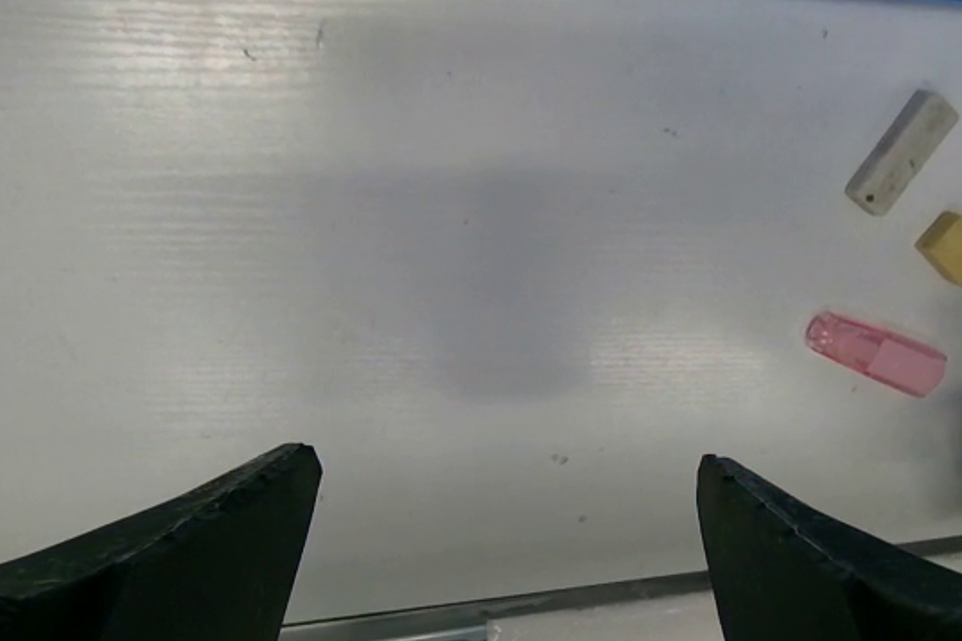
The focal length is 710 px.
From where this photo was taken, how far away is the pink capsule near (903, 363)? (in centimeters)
36.3 cm.
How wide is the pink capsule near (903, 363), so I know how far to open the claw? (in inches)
1.0 in.
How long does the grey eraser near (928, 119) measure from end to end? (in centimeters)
5.6 cm.
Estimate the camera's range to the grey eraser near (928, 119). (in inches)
12.2 in.
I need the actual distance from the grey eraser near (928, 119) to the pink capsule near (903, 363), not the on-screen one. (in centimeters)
12.0 cm.
